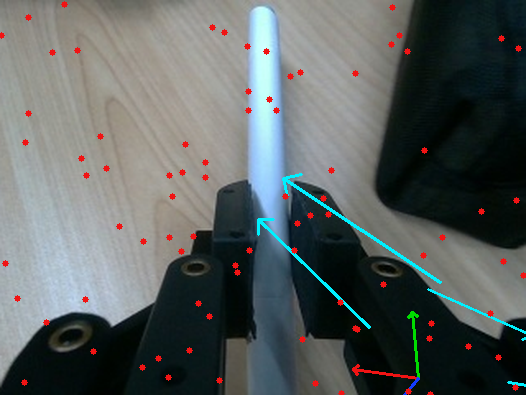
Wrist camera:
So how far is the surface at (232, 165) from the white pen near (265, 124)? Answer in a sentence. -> Between the surface at (232, 165) and the white pen near (265, 124), the distance is 2.8 centimetres.
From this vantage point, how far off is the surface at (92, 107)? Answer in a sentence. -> The surface at (92, 107) lies at roughly 15.2 centimetres from the camera.
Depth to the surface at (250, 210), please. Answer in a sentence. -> The depth of the surface at (250, 210) is 8.9 centimetres.
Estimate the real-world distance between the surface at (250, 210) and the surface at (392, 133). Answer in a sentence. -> The actual distance between the surface at (250, 210) and the surface at (392, 133) is close to 6.8 centimetres.
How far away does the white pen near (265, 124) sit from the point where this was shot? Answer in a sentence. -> The white pen near (265, 124) lies at roughly 12.0 centimetres from the camera.
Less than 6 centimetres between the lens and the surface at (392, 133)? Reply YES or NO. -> NO.
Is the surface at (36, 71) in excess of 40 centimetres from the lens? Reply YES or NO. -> NO.
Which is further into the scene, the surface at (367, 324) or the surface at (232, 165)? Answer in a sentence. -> For the surface at (367, 324) versus the surface at (232, 165), the deeper object is the surface at (232, 165).
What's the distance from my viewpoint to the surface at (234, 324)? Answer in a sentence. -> The estimated depth of the surface at (234, 324) from the camera is 7.9 centimetres.
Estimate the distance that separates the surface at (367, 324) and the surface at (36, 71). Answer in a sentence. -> As the crow flies, the surface at (367, 324) to the surface at (36, 71) is 17.7 centimetres.
